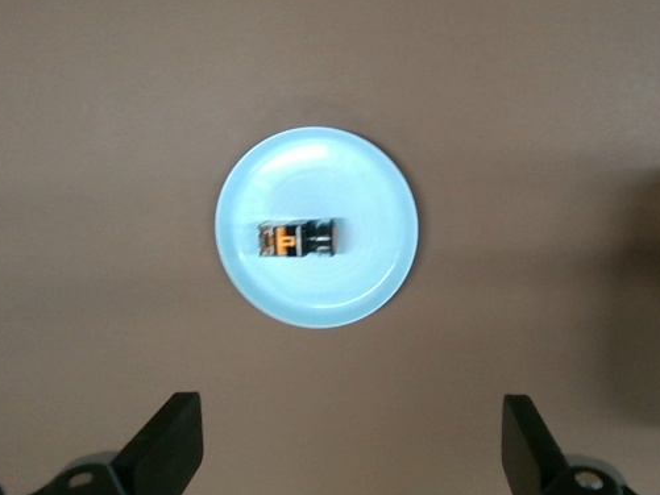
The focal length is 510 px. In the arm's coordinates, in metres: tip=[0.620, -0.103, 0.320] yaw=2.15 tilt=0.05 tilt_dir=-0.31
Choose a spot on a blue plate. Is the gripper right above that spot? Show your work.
Blue plate: pixel (308, 171)
Spot straight below the gripper: (388, 255)
Offset right in the image ≈ -0.071 m
Offset up in the image ≈ 0.079 m
Image right, in the arm's axes = (cos(yaw), sin(yaw)) = (cos(2.15), sin(2.15)) = (-0.547, 0.837)
Image up, in the arm's axes = (-sin(yaw), cos(yaw)) = (-0.837, -0.547)
Move = offset right · image right + offset up · image up = -0.071 · (-0.547, 0.837) + 0.079 · (-0.837, -0.547) = (-0.027, -0.103) m
Target = tip + move = (0.620, -0.103) + (-0.027, -0.103) = (0.593, -0.206) m
Distance to move = √((-0.027)² + (-0.103)²) = 0.106 m
Lined up (within 0.02 m)? 0.106 ≥ 0.02, so no
